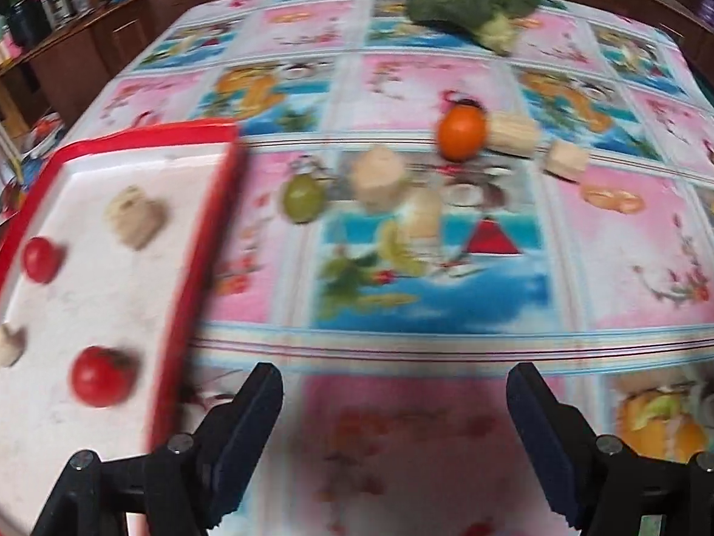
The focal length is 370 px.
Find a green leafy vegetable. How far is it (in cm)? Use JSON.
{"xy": [472, 0], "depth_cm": 29.3}
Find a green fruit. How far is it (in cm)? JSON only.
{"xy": [305, 197], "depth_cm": 19.2}
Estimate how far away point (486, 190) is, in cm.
21.8
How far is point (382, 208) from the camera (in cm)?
20.2
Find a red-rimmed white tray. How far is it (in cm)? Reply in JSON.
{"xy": [198, 240], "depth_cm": 16.4}
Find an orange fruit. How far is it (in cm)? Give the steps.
Location: (462, 132)
Edge pixels: (436, 128), (487, 134)
Size in pixels = √((487 - 436)² + (134 - 128)²) = 51 px
Real size ≈ 3.0 cm
Distance from the camera = focal length × real size / size in pixels = 370 × 3.0 / 51 = 21.8 cm
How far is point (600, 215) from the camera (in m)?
0.21
